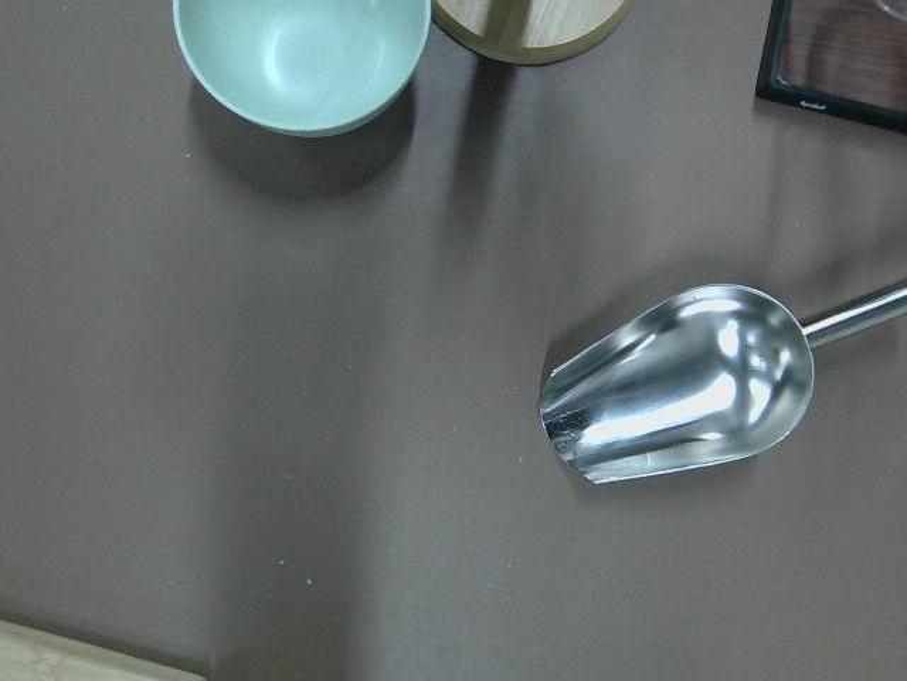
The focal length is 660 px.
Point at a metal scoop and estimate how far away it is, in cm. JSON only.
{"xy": [679, 383], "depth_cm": 36.9}
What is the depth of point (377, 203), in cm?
39.5
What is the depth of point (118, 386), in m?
0.382
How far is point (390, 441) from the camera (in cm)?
38.8
